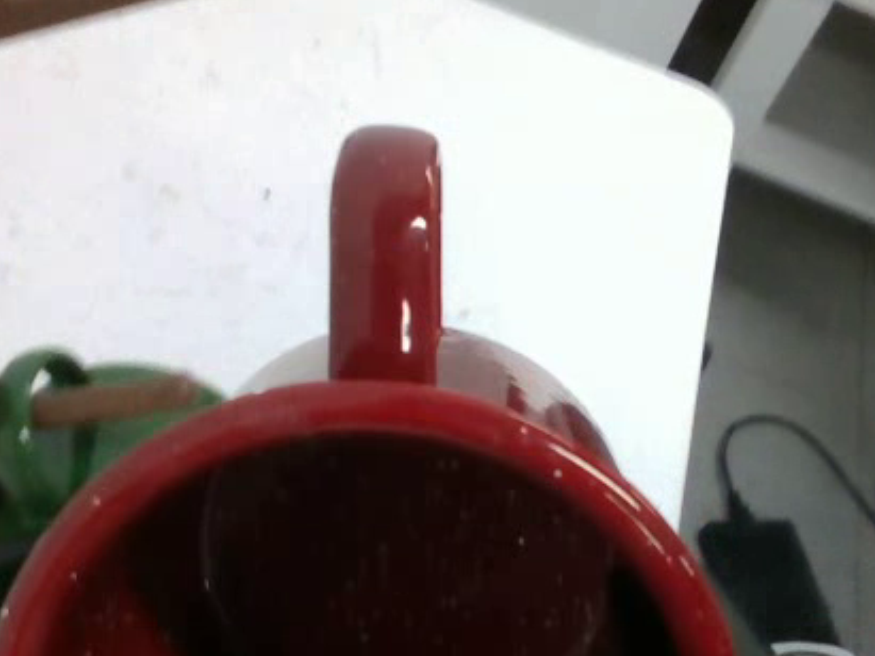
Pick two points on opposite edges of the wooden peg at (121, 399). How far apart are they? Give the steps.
Actual size ≈ 4.3 cm
Edges: (34, 411), (198, 390)
Size in pixels = √((198 - 34)² + (411 - 390)²) = 165 px
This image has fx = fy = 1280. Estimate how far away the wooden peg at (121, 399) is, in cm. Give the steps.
Depth = focal length · actual size / size in pixels = 1280 · 4.3 / 165 = 33.4 cm
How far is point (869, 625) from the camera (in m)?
1.277
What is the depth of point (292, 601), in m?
0.223
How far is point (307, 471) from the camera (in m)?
0.213
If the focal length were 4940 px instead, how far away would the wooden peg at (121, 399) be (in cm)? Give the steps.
Depth = focal length · actual size / size in pixels = 4940 · 4.3 / 165 = 128.7 cm
